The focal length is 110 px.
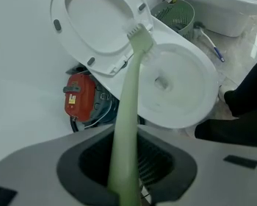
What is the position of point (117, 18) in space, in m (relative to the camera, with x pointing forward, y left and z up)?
(0.365, 0.044, 0.341)

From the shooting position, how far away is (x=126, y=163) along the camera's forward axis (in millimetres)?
79

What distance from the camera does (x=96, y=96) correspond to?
0.651 m

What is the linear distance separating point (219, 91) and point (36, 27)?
49.21 inches

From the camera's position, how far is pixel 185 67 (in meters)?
0.495

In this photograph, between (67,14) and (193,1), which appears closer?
(67,14)

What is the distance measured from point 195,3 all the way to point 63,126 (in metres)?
1.331

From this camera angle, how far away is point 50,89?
0.779 metres

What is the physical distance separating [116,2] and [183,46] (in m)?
0.339

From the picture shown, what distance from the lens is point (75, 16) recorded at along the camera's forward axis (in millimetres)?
287

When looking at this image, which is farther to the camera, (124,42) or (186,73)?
(186,73)

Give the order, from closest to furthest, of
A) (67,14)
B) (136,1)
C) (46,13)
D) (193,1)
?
(67,14) < (136,1) < (46,13) < (193,1)

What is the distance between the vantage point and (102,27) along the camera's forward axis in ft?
1.184

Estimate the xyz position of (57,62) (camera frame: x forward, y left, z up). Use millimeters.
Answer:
(666, 510, 263)

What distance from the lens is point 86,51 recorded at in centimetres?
38.2

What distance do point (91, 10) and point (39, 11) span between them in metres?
0.385

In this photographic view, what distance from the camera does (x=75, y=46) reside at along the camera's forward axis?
13.59 inches
